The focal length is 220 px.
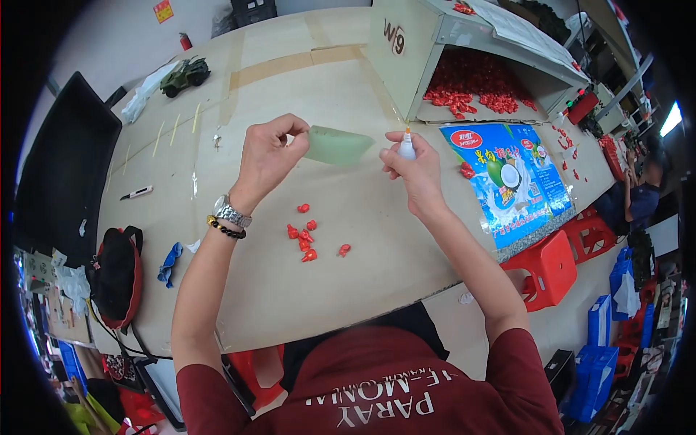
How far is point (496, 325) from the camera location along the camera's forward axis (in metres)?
0.274

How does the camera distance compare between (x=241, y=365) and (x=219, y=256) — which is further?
(x=241, y=365)

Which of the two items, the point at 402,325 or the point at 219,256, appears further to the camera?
the point at 402,325

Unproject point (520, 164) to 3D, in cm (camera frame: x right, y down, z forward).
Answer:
(41.9, -16.4, 43.9)

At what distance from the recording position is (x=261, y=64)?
47.4 cm

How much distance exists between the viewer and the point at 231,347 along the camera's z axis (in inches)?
12.05

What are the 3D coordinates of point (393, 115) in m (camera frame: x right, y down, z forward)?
(0.084, -0.251, 0.448)

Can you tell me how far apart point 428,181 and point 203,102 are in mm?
587

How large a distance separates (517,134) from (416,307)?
559 millimetres

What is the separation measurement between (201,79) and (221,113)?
213 millimetres

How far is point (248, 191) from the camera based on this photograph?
235mm

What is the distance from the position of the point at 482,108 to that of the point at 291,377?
776mm

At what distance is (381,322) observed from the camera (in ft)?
1.575

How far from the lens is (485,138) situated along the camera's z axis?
45.1 cm

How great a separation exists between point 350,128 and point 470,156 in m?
0.270

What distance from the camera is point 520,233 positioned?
15.58 inches

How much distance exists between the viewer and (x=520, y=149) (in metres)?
0.455

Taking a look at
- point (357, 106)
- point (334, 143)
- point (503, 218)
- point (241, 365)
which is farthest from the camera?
point (241, 365)

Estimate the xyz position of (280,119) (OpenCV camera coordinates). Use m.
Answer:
(-0.089, -0.127, 0.229)

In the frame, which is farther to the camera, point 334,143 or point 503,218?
point 503,218

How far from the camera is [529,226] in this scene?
1.307 ft

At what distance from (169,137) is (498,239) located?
0.815m

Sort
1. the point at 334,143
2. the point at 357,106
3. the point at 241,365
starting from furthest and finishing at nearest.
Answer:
the point at 241,365, the point at 357,106, the point at 334,143
